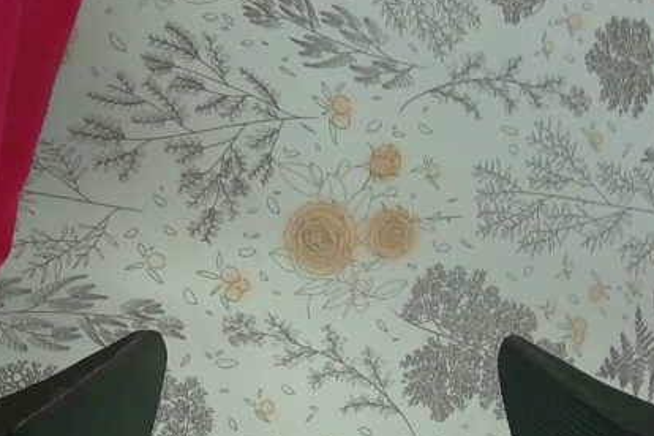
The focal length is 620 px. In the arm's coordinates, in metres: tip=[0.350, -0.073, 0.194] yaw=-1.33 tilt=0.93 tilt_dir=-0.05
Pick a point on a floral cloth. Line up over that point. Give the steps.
Floral cloth: at (370, 133)
Going straight down, the gripper lands at: (205, 309)
Error right in the picture: about 0.087 m
Error up in the picture: about 0.094 m
Picture right, in the arm's axes = (cos(yaw), sin(yaw)) = (cos(-1.33), sin(-1.33)) = (0.238, -0.971)
Picture up, in the arm's axes = (-sin(yaw), cos(yaw)) = (0.971, 0.238)
Move = error right * picture right + error up * picture up = 0.087 * (0.238, -0.971) + 0.094 * (0.971, 0.238) = (0.112, -0.062) m
New position = tip + move = (0.350, -0.073) + (0.112, -0.062) = (0.462, -0.135) m
Length of the move = sqrt(0.112^2 + (-0.062)^2) = 0.128 m
Lined up already (within 0.02 m)? 0.128 >= 0.02, so no
